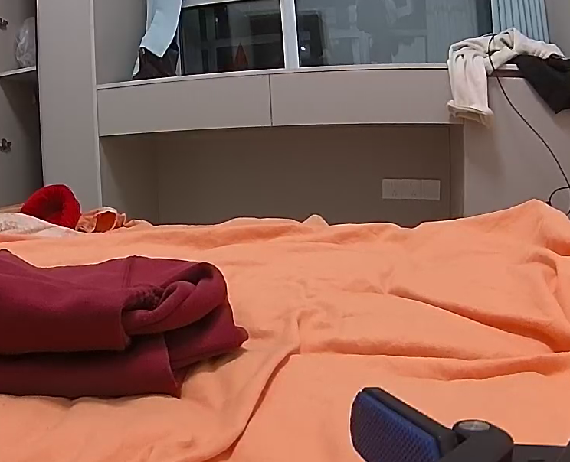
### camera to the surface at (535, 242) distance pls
Around 0.59 m

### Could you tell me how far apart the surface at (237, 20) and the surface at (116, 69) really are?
Around 0.72 m

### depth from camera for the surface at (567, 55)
Around 1.82 m

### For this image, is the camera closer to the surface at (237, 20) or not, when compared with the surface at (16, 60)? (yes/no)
No

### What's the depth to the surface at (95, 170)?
Around 2.04 m

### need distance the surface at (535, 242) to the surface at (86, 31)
Around 1.88 m

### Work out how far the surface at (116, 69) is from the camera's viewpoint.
Around 2.12 m

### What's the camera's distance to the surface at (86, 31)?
Around 1.97 m

